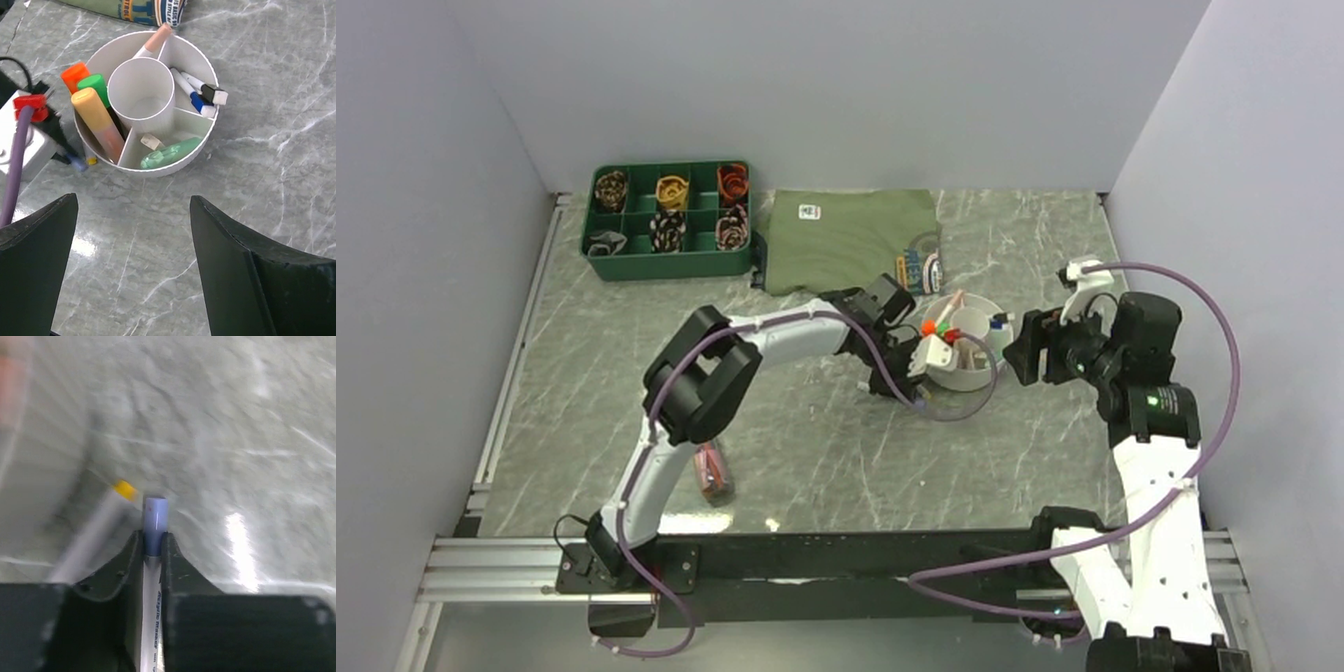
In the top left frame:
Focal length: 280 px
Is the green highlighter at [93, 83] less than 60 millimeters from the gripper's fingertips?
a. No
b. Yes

a. No

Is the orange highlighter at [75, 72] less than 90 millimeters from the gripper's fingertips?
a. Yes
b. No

b. No

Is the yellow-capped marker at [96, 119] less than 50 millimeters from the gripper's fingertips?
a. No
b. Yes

a. No

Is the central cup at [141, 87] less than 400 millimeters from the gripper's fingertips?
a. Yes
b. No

a. Yes

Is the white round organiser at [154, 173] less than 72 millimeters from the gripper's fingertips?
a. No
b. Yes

a. No

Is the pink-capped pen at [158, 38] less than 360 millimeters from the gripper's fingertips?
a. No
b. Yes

b. Yes

